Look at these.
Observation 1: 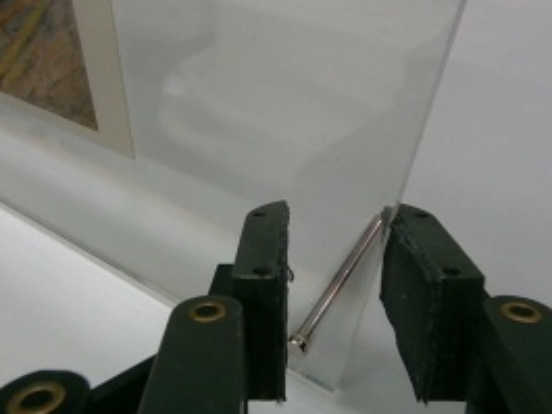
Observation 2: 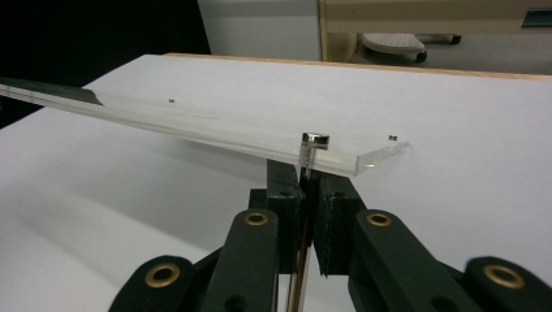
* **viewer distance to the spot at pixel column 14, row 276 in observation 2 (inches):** 9.0
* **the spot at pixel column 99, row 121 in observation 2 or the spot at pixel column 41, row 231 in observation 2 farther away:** spot at pixel column 99, row 121 in observation 2
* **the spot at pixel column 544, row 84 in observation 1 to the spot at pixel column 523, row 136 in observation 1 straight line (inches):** 1.6
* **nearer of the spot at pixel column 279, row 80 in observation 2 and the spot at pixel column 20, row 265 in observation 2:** spot at pixel column 20, row 265 in observation 2
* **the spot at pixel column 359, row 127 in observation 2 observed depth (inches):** 12.2
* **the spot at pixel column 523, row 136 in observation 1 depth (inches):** 7.8
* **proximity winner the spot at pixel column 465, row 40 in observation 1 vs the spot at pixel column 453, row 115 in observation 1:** spot at pixel column 453, row 115 in observation 1
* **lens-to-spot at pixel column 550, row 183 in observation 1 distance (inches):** 7.1
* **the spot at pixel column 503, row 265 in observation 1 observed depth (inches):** 6.3
